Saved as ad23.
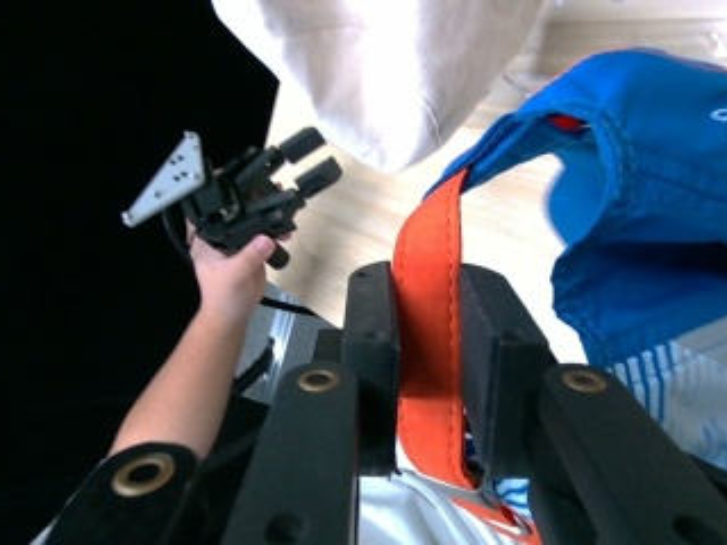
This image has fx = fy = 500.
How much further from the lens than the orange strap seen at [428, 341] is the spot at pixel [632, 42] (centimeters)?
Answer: Roughly 21.9 cm
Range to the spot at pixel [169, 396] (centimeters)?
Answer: Roughly 49.5 cm
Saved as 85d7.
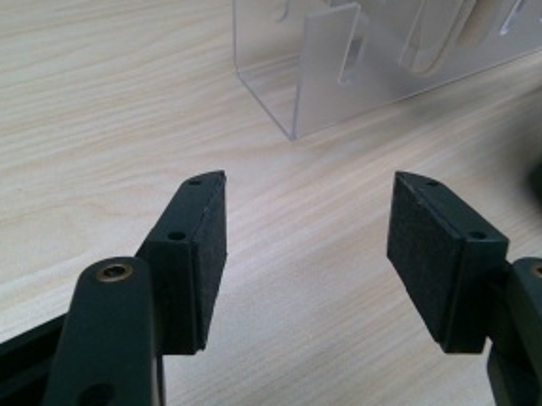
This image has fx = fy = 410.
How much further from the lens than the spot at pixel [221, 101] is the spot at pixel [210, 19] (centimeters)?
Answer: Roughly 5.0 cm
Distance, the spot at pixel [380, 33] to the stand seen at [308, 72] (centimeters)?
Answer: Roughly 3.9 cm
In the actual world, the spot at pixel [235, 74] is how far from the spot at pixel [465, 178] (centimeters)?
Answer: Roughly 14.2 cm
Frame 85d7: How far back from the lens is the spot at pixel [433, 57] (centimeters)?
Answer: Roughly 17.2 cm
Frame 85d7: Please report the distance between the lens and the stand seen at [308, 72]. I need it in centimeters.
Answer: Roughly 18.3 cm
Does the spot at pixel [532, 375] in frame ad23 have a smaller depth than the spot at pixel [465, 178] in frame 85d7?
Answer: Yes
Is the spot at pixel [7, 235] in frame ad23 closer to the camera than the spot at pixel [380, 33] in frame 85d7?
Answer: No
